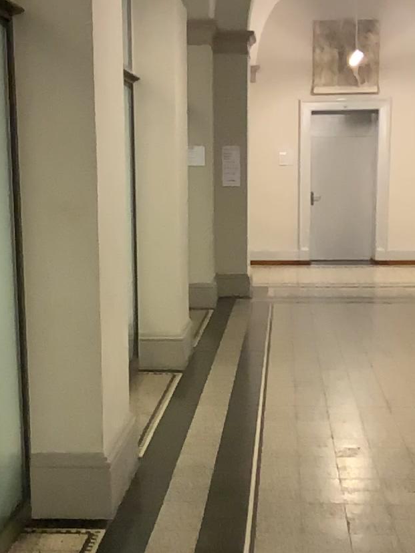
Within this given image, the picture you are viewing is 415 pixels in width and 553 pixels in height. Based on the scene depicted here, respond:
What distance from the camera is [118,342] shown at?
4.74 metres

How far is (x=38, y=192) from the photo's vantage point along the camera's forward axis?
14.9 feet

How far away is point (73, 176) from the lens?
4.54 metres

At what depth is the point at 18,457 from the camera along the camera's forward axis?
4714 mm

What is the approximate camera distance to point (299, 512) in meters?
4.69

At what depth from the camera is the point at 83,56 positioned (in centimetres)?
451

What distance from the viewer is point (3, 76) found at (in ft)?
14.7

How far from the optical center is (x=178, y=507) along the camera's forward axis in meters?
4.78
